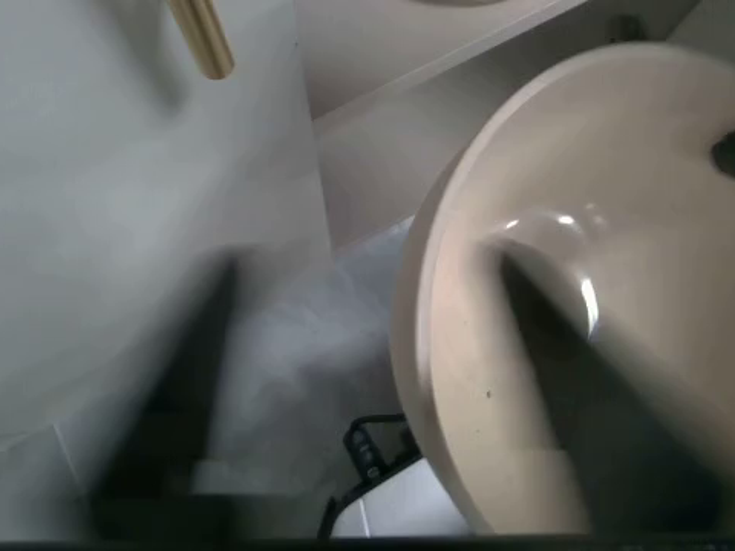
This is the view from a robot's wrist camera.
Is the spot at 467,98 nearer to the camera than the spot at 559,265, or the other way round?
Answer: The spot at 559,265, it seems.
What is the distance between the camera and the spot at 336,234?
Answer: I'd say 0.573 meters.
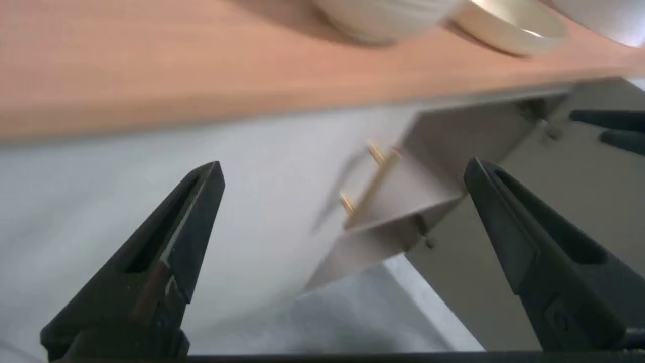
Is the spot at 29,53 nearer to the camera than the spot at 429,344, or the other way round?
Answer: The spot at 29,53, it seems.
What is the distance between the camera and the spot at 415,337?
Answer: I'd say 0.932 meters.
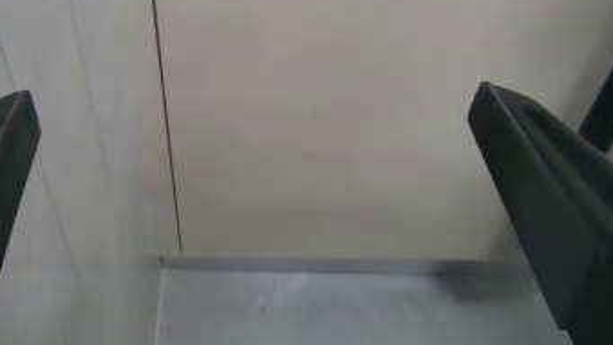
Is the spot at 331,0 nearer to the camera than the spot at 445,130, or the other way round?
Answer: The spot at 331,0, it seems.
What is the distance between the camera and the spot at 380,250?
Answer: I'd say 0.733 meters.
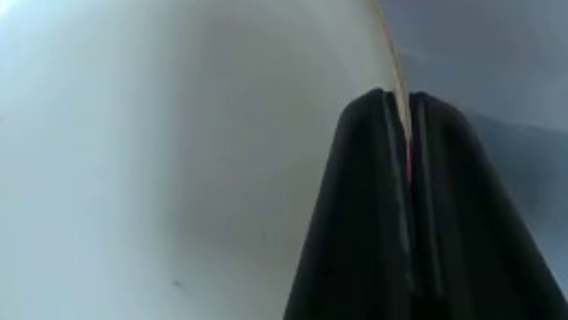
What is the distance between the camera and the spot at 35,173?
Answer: I'd say 0.182 meters.
